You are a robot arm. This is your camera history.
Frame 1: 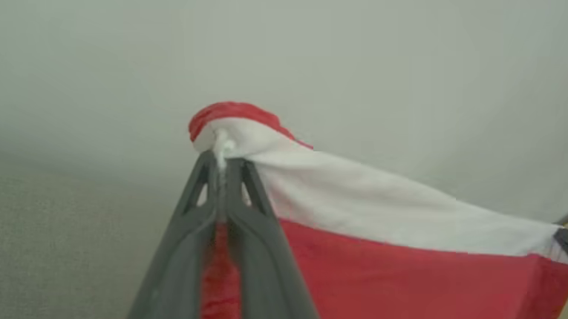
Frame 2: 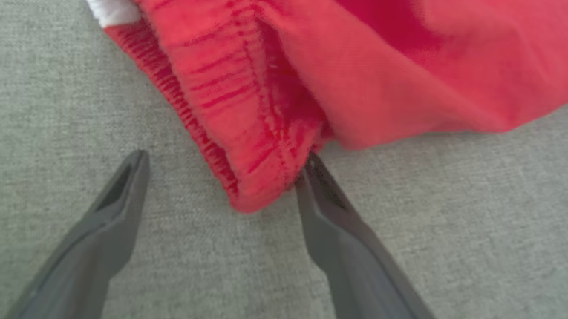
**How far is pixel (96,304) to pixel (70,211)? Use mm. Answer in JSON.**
{"estimate_mm": 26}

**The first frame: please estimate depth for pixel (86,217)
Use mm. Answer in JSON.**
{"estimate_mm": 324}

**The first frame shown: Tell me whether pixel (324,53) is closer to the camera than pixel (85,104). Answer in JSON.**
{"estimate": false}

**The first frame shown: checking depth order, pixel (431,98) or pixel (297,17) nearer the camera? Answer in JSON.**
{"estimate": "pixel (297,17)"}

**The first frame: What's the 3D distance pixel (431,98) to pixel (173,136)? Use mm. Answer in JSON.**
{"estimate_mm": 458}

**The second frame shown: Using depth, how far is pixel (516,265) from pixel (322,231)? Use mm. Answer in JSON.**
{"estimate_mm": 83}

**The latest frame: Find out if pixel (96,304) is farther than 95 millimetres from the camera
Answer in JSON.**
{"estimate": false}

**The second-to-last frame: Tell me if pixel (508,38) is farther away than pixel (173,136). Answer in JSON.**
{"estimate": true}

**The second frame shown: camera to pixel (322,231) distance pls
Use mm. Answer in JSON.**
{"estimate_mm": 83}

